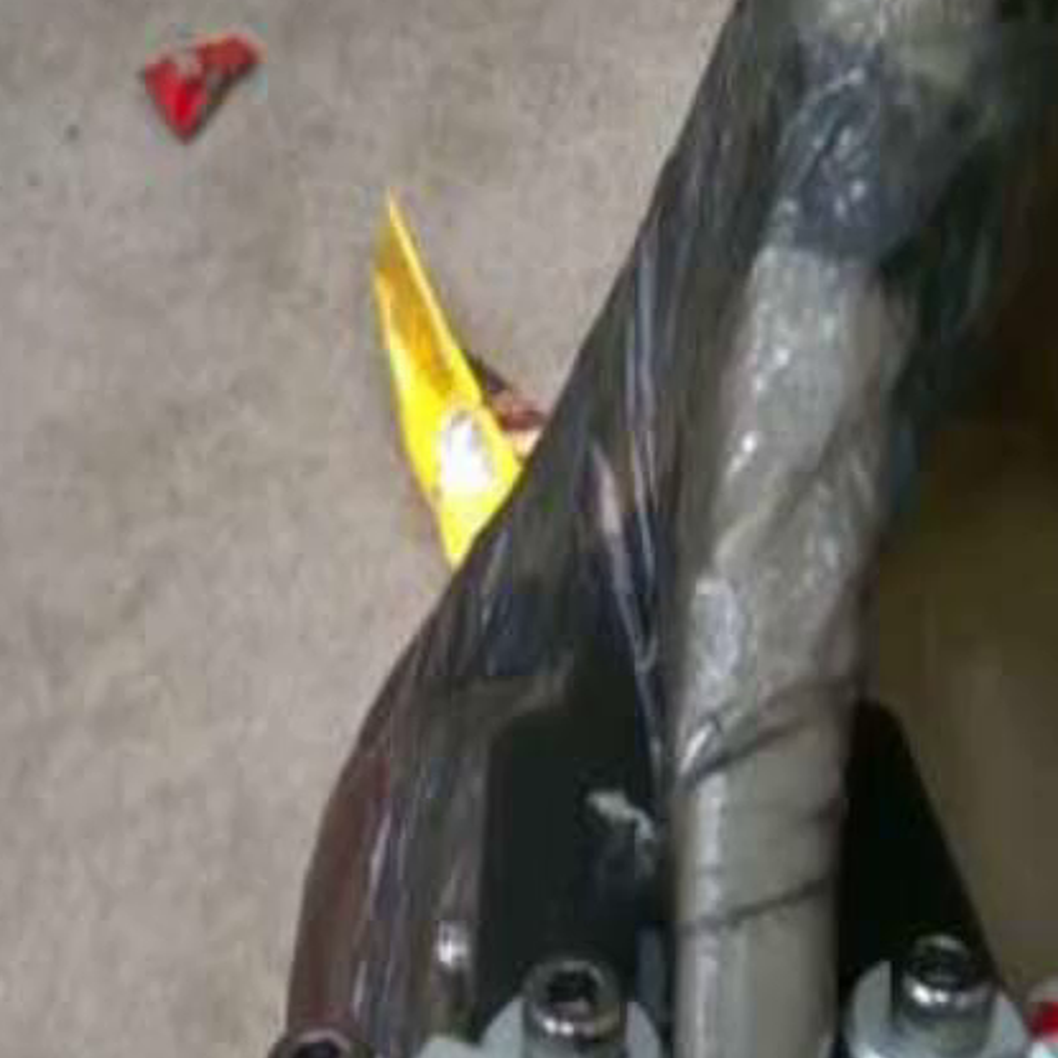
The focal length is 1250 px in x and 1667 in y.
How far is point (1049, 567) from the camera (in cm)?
20.8
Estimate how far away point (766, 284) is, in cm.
9.8
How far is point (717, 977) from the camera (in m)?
0.092
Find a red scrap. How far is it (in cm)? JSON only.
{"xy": [197, 82], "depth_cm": 69.7}
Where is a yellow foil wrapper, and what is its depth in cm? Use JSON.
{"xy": [437, 419], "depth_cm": 54.2}
